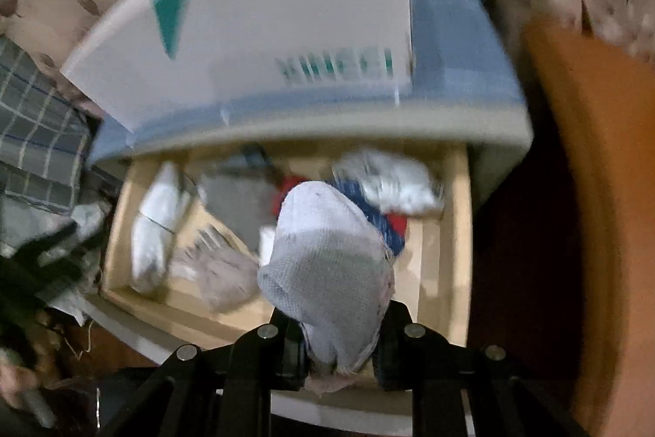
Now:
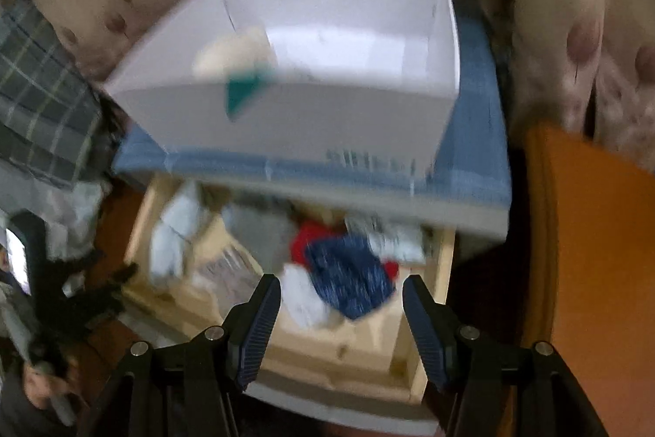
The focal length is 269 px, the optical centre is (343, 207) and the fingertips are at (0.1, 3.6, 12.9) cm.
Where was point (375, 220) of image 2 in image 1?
[367, 164]
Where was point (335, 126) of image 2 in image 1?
[276, 22]
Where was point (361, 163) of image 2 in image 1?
[323, 72]
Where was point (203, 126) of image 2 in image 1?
[149, 78]
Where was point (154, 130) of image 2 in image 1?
[113, 107]
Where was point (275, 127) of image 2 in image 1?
[216, 51]
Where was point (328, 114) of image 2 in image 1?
[262, 6]
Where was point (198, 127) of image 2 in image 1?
[148, 84]
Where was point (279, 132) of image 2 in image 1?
[223, 57]
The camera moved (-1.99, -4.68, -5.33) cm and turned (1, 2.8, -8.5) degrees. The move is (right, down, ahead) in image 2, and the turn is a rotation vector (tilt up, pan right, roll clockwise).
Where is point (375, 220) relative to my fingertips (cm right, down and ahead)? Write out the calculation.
In image 1: (367, 164)
Lens distortion: small
With the camera's turn undone = (367, 164) rotated by (-1, -2.8, 8.5) degrees = (360, 172)
Disparity in y = 172 - 220 = -48 px
Pixels from centre = 172 - 207 = -35 px
Depth = (focal length · move down - pixels from centre · move ahead) / disparity = (269 · (-4.68) - (-35) · (-5.33)) / (-48) = (-1258.92 - 186.55) / (-48) = -1445.47 / (-48) = 30.1 cm
Right of the camera = (x - centre x) · depth / focal length = (375 - 343) · 30.1 / 269 = 3.6 cm
Down from the camera = (y - centre y) · depth / focal length = (220 - 207) · 30.1 / 269 = 1.5 cm
Offset = (right, down, depth) - fingertips = (3.6, 1.5, 30.1) - (0.1, 3.6, 12.9) = (3.5, -2.1, 17.2) cm
Would the fingertips close on that exact spot? no
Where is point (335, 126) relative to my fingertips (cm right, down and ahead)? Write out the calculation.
In image 1: (276, 22)
Lens distortion: too large to triangulate
Estimated depth ≈ 16.5 cm
Right of the camera = (x - centre x) · depth / focal length = (335 - 343) · 16.5 / 269 = -0.5 cm
Down from the camera = (y - centre y) · depth / focal length = (126 - 207) · 16.5 / 269 = -5.0 cm
Offset = (right, down, depth) - fingertips = (-0.5, -5.0, 16.5) - (0.1, 3.6, 12.9) = (-0.6, -8.6, 3.6) cm
Would the fingertips close on that exact spot? no
